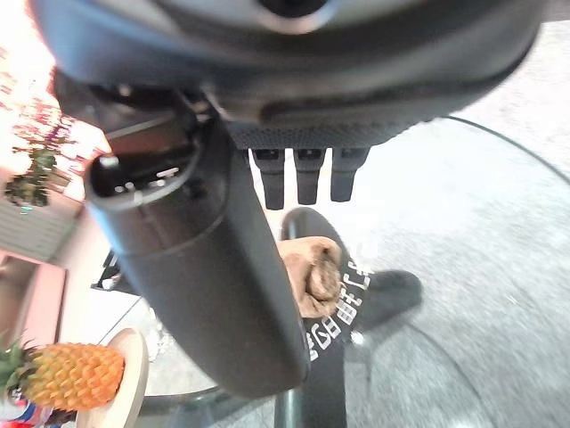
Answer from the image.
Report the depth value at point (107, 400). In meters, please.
0.422 m
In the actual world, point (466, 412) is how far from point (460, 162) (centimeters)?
48.6 cm
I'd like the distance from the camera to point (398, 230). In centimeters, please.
63.1 cm
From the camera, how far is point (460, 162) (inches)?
24.0 in
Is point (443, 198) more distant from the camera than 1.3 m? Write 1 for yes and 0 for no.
0
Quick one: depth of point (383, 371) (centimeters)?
51.3 cm
